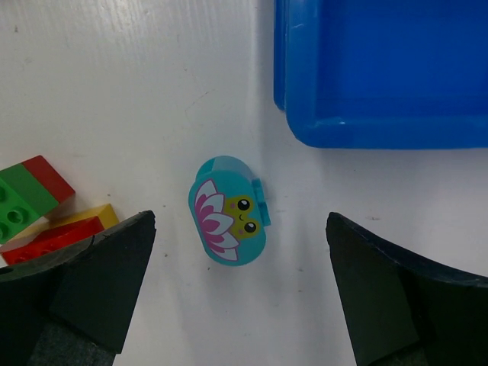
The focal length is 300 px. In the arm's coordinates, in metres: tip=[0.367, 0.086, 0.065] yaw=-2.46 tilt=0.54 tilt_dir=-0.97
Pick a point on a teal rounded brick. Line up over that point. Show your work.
Teal rounded brick: at (229, 220)
Going straight down, the gripper lands at: (239, 203)
Error right in the image ≈ -0.006 m
Error up in the image ≈ -0.011 m
Image right, in the arm's axes = (cos(yaw), sin(yaw)) = (cos(-2.46), sin(-2.46)) = (-0.777, -0.630)
Image up, in the arm's axes = (-sin(yaw), cos(yaw)) = (0.630, -0.777)
Move = error right × image right + error up × image up = -0.006 × (-0.777, -0.630) + (-0.011) × (0.630, -0.777) = (-0.002, 0.012) m
Goal = tip + move = (0.367, 0.086) + (-0.002, 0.012) = (0.365, 0.098) m
Length of the move = √((-0.002)² + 0.012²) = 0.012 m
Already lined up (within 0.02 m)? 0.012 < 0.02, so yes
